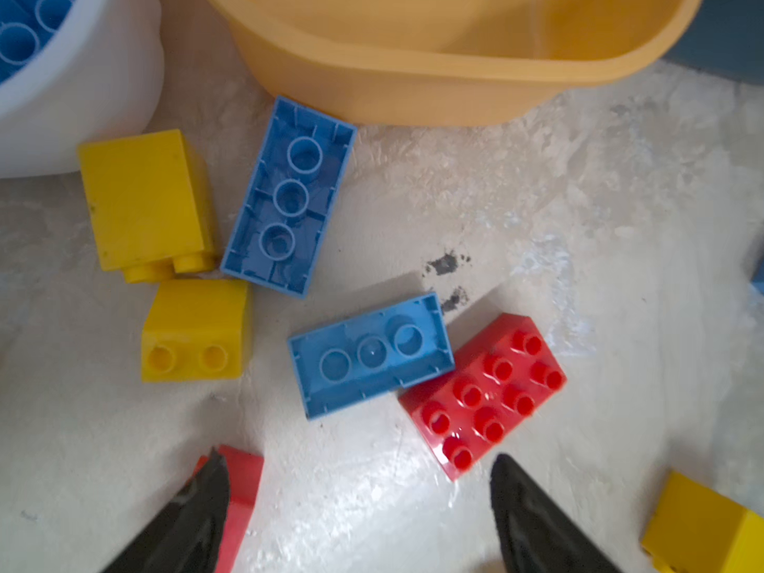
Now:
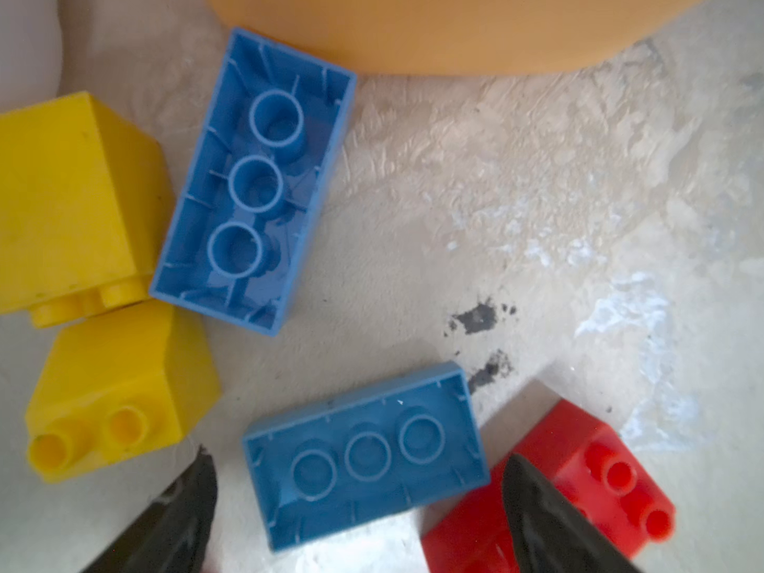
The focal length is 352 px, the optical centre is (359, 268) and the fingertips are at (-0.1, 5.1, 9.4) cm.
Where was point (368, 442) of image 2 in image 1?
[373, 343]
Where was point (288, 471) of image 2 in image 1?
[318, 364]
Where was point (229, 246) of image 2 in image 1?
[272, 238]
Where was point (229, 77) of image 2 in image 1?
[273, 127]
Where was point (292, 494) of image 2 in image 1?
[320, 382]
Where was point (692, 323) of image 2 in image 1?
[585, 269]
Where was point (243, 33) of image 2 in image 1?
[284, 100]
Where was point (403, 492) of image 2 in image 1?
[397, 377]
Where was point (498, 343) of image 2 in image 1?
[459, 282]
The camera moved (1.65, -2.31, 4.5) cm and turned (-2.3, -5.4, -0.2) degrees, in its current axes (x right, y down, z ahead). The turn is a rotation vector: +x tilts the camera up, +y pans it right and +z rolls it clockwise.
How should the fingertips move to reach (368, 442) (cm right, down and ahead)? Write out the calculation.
Match in image 1: (373, 343)
Lens distortion: small
Corrected for the turn = (373, 343) rotated by (2.3, 5.4, 0.2) degrees = (406, 329)
Disparity in y = 329 - 442 = -113 px
Pixels from centre = 329 - 268 = 61 px
Depth = (focal length * move down - pixels from centre * move ahead) / disparity = (352 * (-2.31) - 61 * 4.5) / (-113) = (-813.12 - 274.5) / (-113) = -1087.62 / (-113) = 9.6 cm
Right of the camera ~ 0.3 cm
Down from the camera ~ 4.5 cm
From the fingertips = (right, down, depth) - fingertips = (0.3, 4.5, 9.6) - (-0.1, 5.1, 9.4) = (0.4, -0.6, 0.2) cm
Between the fingers? yes
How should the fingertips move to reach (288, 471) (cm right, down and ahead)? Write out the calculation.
Match in image 1: (318, 364)
Lens distortion: small
Corrected for the turn = (318, 364) rotated by (2.3, 5.4, 0.2) degrees = (351, 348)
Disparity in y = 348 - 471 = -123 px
Pixels from centre = 348 - 268 = 80 px
Depth = (focal length * move down - pixels from centre * move ahead) / disparity = (352 * (-2.31) - 80 * 4.5) / (-123) = (-813.12 - 360) / (-123) = -1173.12 / (-123) = 9.5 cm
Right of the camera ~ -1.9 cm
Down from the camera ~ 5.1 cm
From the fingertips = (right, down, depth) - fingertips = (-1.9, 5.1, 9.5) - (-0.1, 5.1, 9.4) = (-1.8, 0.0, 0.1) cm
Between the fingers? yes
